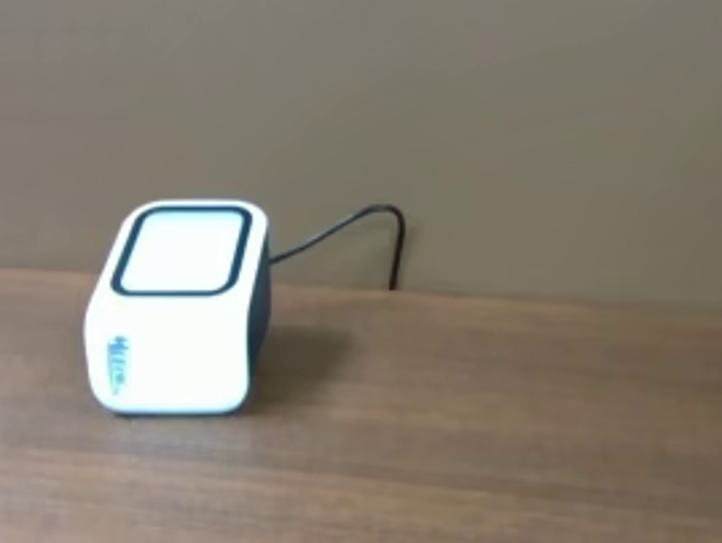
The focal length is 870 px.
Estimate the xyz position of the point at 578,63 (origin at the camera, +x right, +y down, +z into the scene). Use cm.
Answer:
(14.2, -13.5, 56.0)

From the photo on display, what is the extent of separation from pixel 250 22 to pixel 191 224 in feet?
0.50

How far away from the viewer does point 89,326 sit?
0.49 meters

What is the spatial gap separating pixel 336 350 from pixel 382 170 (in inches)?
5.42

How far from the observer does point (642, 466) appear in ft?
1.42

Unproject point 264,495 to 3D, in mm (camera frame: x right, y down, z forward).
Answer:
(-46, 110, 428)

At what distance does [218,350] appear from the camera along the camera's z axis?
0.49m

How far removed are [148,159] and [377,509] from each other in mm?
357

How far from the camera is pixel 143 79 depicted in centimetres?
64.1

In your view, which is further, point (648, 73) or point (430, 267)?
point (430, 267)

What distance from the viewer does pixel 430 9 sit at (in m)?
0.57

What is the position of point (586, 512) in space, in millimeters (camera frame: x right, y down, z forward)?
(108, 115, 400)

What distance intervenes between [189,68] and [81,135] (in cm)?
10.3

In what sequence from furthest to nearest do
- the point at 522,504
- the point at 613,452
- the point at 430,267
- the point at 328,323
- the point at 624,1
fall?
the point at 430,267, the point at 328,323, the point at 624,1, the point at 613,452, the point at 522,504

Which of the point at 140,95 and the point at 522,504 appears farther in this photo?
the point at 140,95

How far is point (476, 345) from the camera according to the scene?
56.4cm

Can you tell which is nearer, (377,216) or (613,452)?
(613,452)

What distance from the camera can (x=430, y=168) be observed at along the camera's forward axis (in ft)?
2.01

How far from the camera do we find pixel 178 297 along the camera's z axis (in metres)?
0.50

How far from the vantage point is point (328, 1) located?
23.05 inches

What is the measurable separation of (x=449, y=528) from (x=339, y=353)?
0.619 ft

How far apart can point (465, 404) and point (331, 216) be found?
0.679 ft

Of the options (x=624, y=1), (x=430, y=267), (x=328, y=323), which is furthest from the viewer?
(x=430, y=267)
